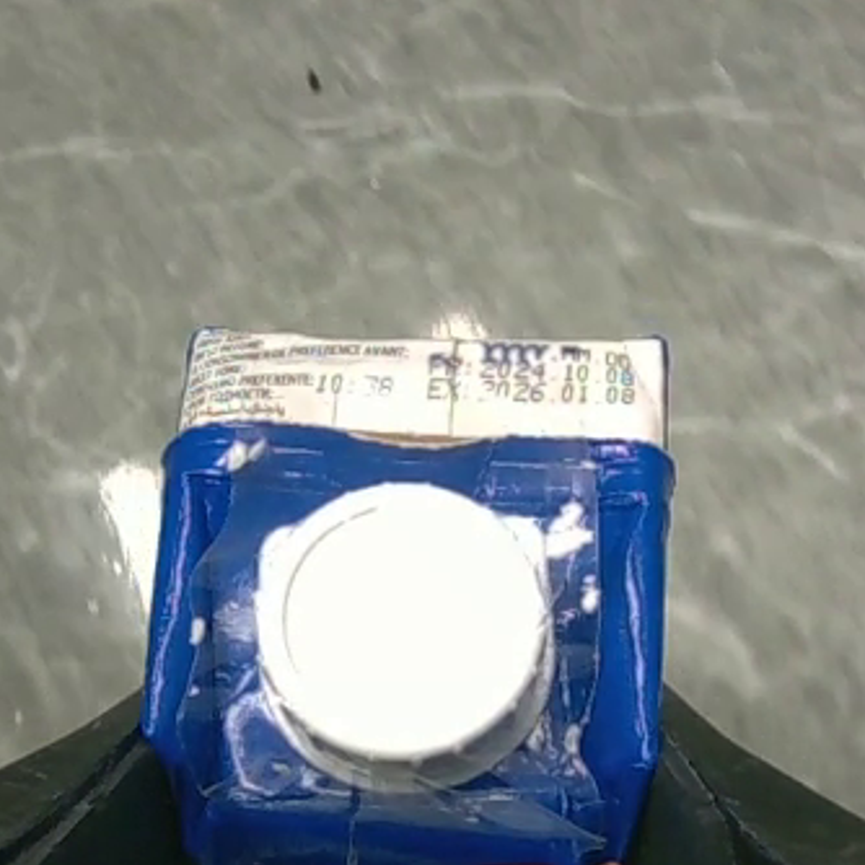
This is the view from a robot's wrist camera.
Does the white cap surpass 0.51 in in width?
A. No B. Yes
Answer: B
